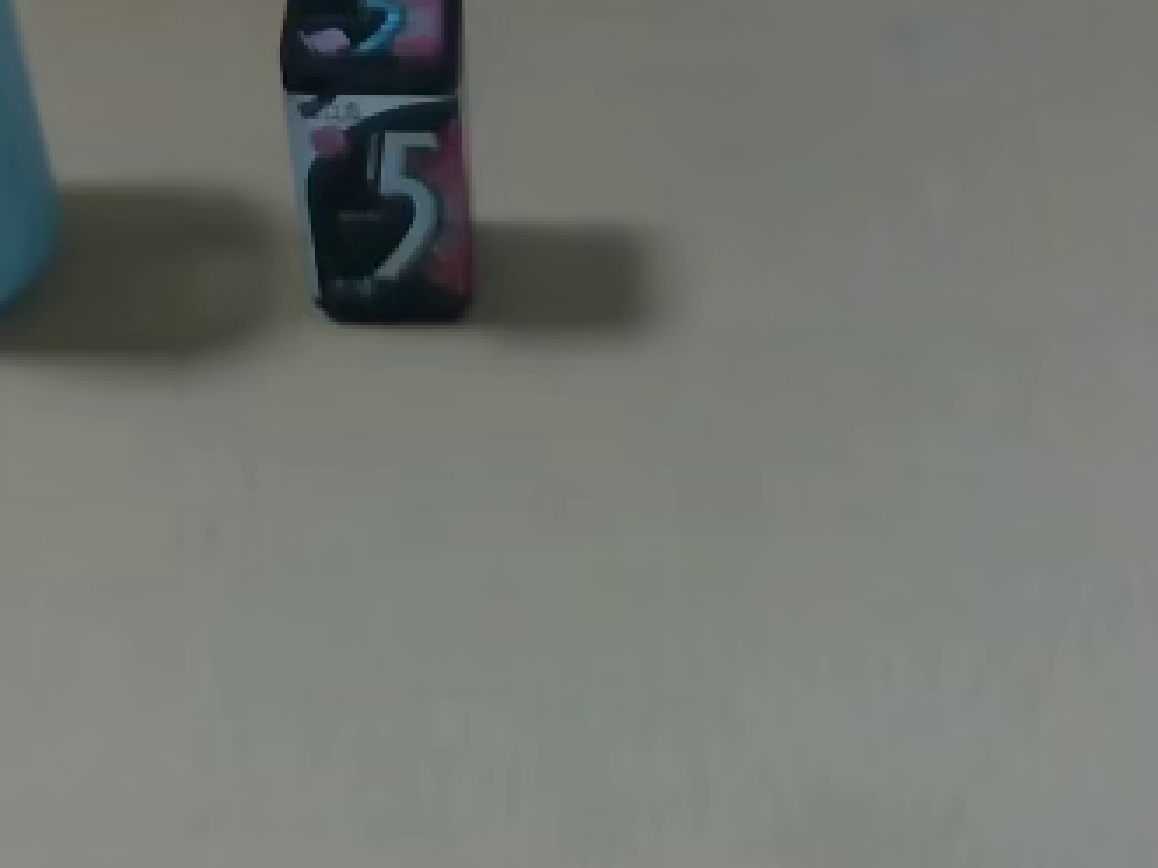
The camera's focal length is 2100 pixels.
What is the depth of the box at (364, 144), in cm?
50.1
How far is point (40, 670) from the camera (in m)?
0.480
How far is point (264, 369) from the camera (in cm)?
54.2
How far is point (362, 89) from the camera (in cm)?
49.4
